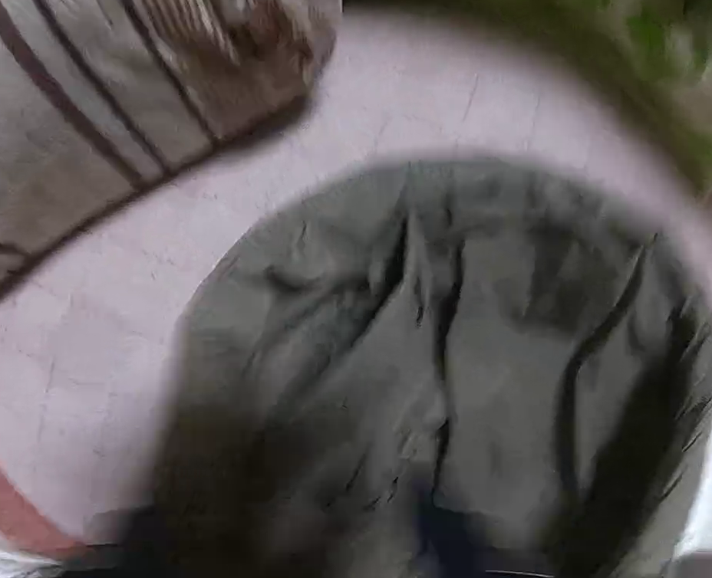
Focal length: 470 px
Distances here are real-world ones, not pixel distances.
point <28, 107>–point <594, 185> distance	9.8 inches.
point <592, 363> observed depth	7.0 inches.
viewer distance to point <28, 107>	4.6 inches.
closer to viewer point <122, 498> vs point <664, 541>	Point <664, 541>.
point <90, 238> camera distance	7.4 inches.
point <594, 185> camera depth	8.7 inches.
depth at point <549, 421>	7.2 inches.
